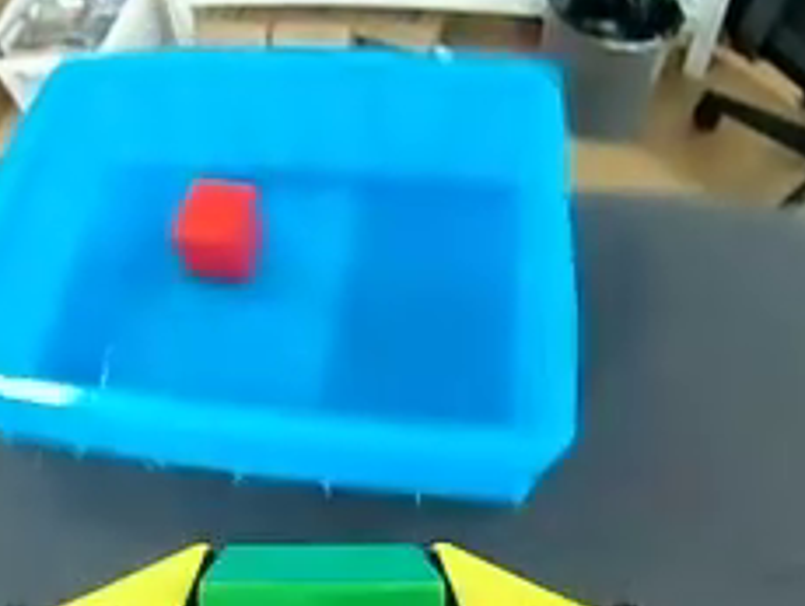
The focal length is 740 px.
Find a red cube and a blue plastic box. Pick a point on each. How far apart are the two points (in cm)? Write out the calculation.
Red cube: at (222, 225), depth: about 30.0 cm
Blue plastic box: at (390, 355), depth: about 29.8 cm
Difference across the image: about 8.6 cm
Depth difference = 30.0 - 29.8 = 0.2 cm
Straight-line distance = sqrt(difference across the image^2 + depth difference^2) = sqrt(8.6^2 + 0.2^2) = 8.6 cm
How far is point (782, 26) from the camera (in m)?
0.907
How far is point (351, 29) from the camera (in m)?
1.470
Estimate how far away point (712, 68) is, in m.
1.414
